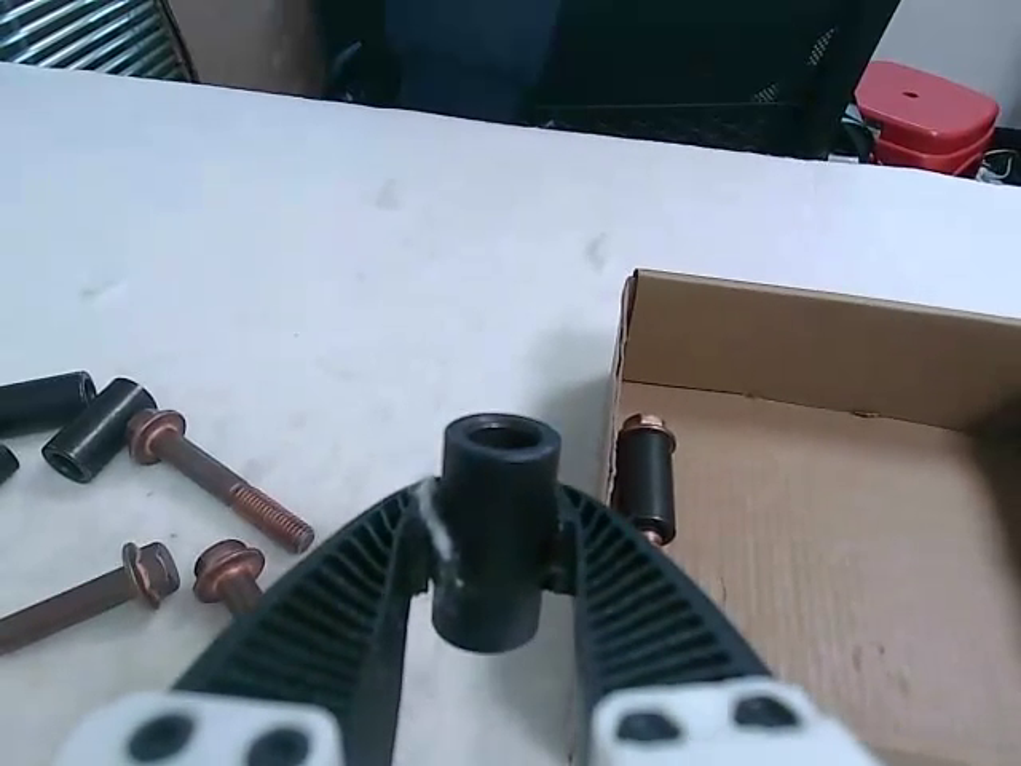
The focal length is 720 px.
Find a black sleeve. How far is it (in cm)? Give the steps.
Pixel: (496, 457)
Opposite edges: (486, 653), (490, 414)
Span in pixels = √((490 − 486)² + (653 − 414)²) = 239 px
Actual span ≈ 4.1 cm
Distance from the camera = focal length × actual span ÷ span in pixels = 720 × 4.1 ÷ 239 = 12.4 cm
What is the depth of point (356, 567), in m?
0.106
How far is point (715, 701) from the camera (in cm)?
7.7
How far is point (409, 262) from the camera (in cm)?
39.5
